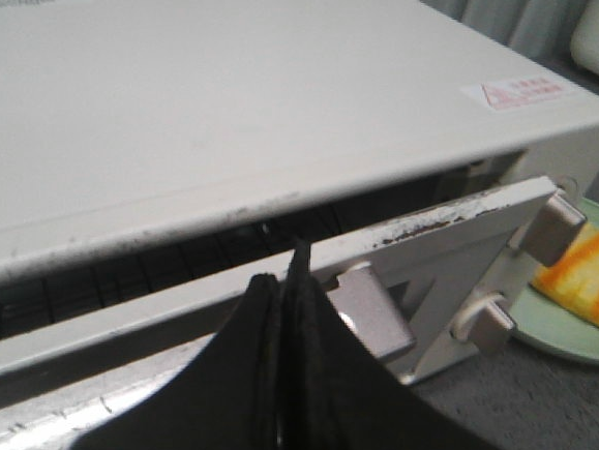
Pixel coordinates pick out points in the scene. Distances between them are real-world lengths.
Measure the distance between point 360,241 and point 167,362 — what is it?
72mm

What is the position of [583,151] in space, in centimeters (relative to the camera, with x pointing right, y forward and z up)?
(12.4, 22.4, 3.2)

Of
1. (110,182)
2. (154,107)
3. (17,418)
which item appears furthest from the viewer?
(154,107)

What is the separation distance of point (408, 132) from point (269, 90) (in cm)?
5.6

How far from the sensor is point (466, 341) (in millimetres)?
306

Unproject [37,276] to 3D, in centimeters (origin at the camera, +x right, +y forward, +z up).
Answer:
(-6.2, 12.1, -1.2)

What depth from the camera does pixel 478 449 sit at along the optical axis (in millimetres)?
59

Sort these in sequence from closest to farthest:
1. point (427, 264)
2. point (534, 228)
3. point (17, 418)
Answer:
1. point (17, 418)
2. point (427, 264)
3. point (534, 228)

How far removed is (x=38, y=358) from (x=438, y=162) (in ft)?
0.437

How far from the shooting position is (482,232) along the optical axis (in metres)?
0.202

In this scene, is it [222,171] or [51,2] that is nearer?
[222,171]

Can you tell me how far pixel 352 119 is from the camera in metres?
0.187

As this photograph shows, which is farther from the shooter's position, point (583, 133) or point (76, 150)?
point (583, 133)

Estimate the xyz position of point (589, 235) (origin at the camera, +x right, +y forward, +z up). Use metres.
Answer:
(0.217, 0.390, -0.007)

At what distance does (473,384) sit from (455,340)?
0.060 meters

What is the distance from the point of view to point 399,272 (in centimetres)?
19.2

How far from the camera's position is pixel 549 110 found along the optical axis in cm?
21.0

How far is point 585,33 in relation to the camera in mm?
758

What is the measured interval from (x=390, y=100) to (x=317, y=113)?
0.034 m

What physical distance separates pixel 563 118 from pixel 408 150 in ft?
0.260

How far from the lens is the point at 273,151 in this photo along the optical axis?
6.48 inches

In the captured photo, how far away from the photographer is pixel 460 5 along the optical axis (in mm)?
666

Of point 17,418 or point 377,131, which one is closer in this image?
point 17,418
